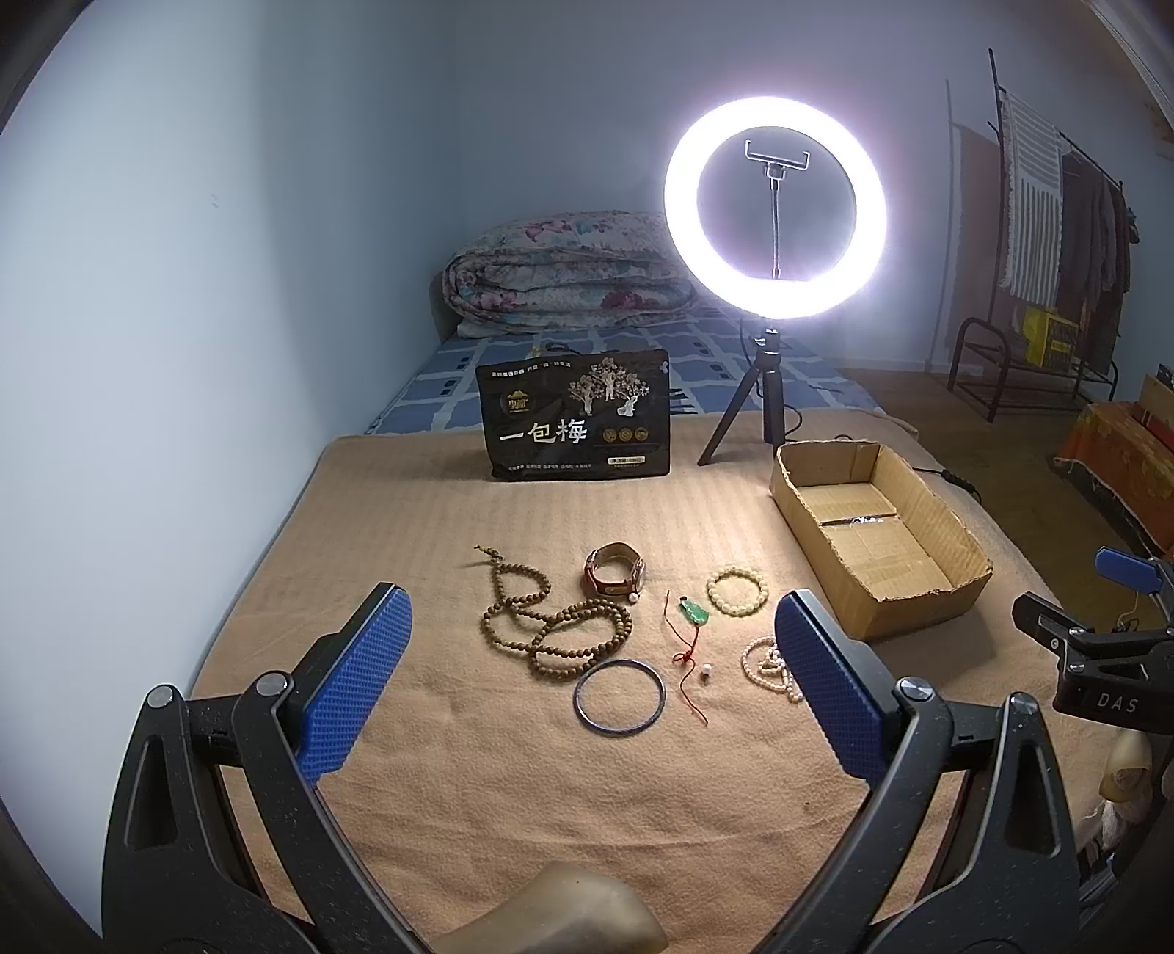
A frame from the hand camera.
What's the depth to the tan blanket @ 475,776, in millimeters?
264 mm

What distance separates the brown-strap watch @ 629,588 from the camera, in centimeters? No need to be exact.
41 cm

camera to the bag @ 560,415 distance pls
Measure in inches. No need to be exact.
22 in

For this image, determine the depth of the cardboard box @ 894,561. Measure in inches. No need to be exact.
16 in

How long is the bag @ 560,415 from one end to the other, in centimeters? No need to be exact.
23 cm

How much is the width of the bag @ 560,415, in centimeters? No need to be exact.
16 cm

